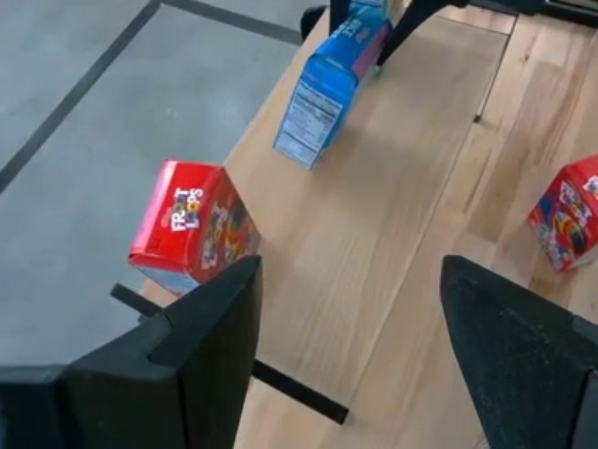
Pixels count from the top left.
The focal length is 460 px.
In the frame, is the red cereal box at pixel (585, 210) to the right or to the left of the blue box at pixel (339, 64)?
Right.
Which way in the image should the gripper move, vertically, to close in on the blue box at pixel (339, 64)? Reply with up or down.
Up.
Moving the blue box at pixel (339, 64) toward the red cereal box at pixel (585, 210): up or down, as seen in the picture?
Down.
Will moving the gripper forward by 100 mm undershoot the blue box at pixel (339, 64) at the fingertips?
Yes.
